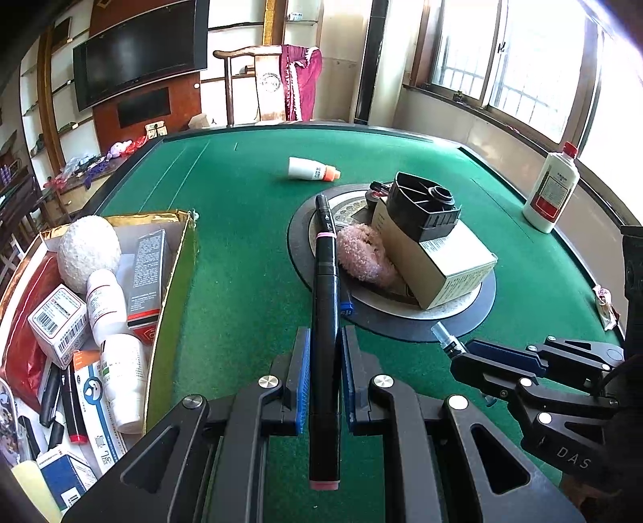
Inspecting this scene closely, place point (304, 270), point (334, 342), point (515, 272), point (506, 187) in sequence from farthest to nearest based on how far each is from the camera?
1. point (506, 187)
2. point (515, 272)
3. point (304, 270)
4. point (334, 342)

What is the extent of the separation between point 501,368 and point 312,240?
18.6cm

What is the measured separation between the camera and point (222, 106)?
147.8 cm

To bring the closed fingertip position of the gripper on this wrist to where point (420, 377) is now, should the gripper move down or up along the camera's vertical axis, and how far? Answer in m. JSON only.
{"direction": "down", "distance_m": 0.037}

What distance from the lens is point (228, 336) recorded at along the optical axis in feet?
0.52

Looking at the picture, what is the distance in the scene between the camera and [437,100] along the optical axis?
122.2cm

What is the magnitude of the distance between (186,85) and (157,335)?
2.06 m

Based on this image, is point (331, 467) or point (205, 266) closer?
point (331, 467)

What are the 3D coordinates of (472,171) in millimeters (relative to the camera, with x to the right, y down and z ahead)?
(334, -229, 448)

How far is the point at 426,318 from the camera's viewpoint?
18.2 centimetres

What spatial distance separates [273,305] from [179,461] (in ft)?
0.46

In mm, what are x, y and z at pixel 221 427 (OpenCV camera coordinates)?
(-32, 49, 62)

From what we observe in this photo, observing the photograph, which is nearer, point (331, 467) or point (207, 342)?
point (331, 467)

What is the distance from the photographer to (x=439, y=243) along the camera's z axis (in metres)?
0.18

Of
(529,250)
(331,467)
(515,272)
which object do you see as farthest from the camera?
(529,250)

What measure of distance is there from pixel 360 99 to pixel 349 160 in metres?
1.51

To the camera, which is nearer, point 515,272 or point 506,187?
point 515,272

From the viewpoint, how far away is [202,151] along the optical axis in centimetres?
37.2

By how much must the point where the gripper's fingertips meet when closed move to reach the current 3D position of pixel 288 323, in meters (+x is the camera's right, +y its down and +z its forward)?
(-0.024, 0.001, 0.040)

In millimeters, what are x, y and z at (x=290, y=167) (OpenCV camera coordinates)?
(-40, -130, 285)

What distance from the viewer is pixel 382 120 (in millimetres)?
1507

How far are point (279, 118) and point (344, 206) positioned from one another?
88.9cm

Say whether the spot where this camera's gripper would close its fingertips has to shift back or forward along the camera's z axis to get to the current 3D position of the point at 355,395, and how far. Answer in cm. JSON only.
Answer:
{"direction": "back", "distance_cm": 5.7}

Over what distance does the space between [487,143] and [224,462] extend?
1567 millimetres

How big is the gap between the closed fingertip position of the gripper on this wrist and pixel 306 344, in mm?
28

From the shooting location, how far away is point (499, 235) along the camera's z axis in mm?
283

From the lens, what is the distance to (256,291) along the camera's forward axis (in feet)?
0.61
